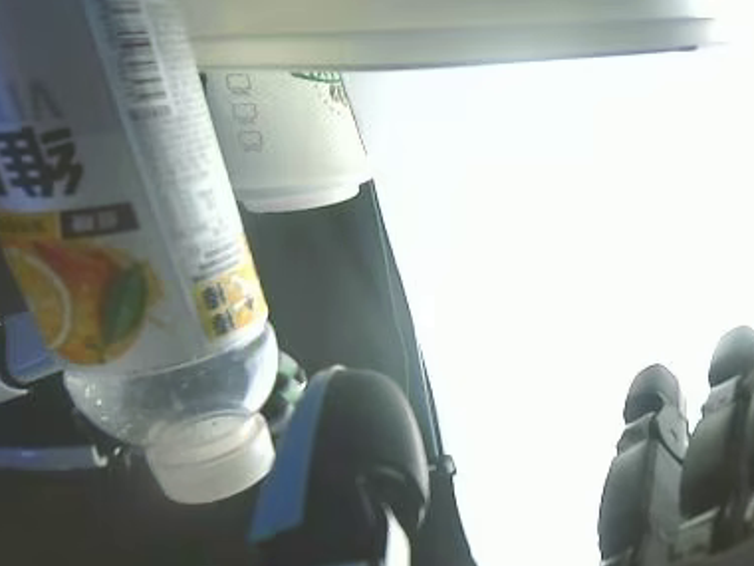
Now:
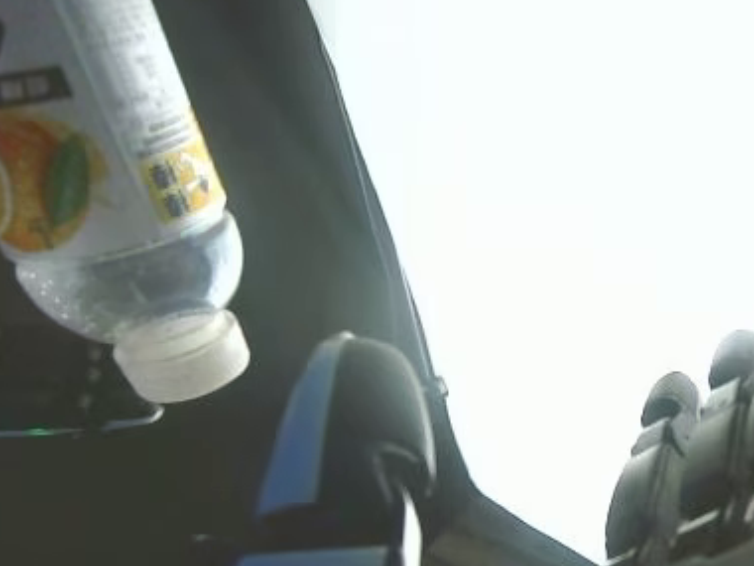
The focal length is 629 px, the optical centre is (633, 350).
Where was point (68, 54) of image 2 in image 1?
[139, 192]
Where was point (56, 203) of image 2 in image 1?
[112, 322]
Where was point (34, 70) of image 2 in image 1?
[106, 206]
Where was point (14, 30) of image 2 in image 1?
[92, 171]
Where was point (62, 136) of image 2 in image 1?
[125, 263]
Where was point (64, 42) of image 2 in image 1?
[136, 181]
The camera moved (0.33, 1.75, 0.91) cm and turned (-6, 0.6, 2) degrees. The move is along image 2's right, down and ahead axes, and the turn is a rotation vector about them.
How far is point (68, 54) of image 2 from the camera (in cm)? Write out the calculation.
In image 1: (139, 192)
Lens distortion: too large to triangulate
Depth by eye ≈ 13.9 cm
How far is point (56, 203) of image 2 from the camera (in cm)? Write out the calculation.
In image 1: (112, 322)
Lens distortion: too large to triangulate
Depth by eye ≈ 15.0 cm
